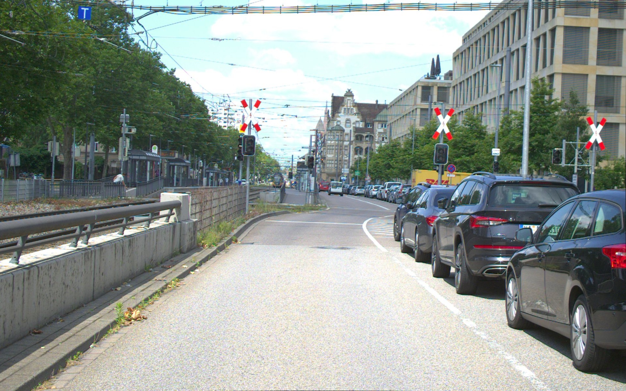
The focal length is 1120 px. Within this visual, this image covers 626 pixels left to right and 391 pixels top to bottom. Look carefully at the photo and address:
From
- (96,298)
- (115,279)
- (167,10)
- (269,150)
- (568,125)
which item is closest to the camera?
(96,298)

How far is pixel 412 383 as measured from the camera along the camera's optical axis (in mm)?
8364

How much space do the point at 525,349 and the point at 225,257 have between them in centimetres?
1154

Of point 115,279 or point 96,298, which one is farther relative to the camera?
point 115,279

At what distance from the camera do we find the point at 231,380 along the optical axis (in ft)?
27.0

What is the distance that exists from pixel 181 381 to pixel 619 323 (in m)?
3.22

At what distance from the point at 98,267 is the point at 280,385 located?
4.38 m

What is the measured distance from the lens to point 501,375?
28.6 ft

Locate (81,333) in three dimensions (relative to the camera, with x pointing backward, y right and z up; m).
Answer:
(-9.74, -2.00, -1.23)

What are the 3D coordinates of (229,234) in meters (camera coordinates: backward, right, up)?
(-24.55, -1.80, -0.94)

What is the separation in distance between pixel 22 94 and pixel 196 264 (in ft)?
212

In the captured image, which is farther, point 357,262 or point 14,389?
point 357,262

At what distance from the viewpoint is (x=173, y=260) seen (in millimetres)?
18356

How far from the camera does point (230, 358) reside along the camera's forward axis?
361 inches

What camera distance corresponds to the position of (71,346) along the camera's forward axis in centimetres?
915

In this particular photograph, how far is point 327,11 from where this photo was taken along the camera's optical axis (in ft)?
107

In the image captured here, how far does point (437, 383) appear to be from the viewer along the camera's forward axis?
27.5 feet

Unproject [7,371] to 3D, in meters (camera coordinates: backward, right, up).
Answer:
(-7.79, -2.12, -1.25)

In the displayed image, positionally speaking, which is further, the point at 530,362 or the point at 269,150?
the point at 269,150

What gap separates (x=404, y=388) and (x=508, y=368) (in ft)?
4.35

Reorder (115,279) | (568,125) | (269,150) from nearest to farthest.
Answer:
(115,279)
(269,150)
(568,125)

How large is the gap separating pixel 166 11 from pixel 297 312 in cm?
2203

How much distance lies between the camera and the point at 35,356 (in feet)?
27.8
